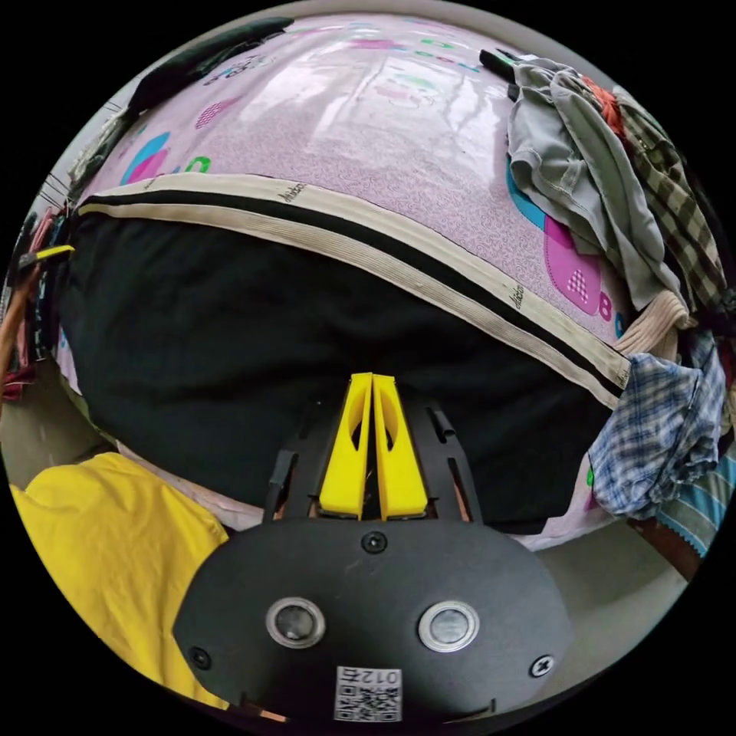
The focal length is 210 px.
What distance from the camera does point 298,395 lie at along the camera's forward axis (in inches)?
7.14

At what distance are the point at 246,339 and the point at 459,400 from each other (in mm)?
200

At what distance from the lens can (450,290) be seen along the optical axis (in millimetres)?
171

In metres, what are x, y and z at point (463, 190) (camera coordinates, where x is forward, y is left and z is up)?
(0.169, -0.103, 0.200)

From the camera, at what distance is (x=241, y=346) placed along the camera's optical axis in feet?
0.550

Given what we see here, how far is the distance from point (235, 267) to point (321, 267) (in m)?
0.081

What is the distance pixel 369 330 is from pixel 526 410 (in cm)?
18.9

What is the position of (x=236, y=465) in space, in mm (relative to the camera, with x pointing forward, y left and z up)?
(189, 139, -95)

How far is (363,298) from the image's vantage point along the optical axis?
0.543ft

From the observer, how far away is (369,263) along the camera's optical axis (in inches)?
6.33

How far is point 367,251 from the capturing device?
16.0 centimetres

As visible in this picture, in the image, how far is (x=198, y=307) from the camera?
0.528 feet

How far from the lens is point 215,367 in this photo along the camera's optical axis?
0.559 feet

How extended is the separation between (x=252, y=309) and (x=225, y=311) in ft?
0.096

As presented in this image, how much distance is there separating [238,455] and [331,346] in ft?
0.488

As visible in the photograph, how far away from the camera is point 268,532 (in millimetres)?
44

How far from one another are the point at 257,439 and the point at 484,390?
0.225m

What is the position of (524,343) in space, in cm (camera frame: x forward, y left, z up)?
(18.0, -15.6, 3.2)
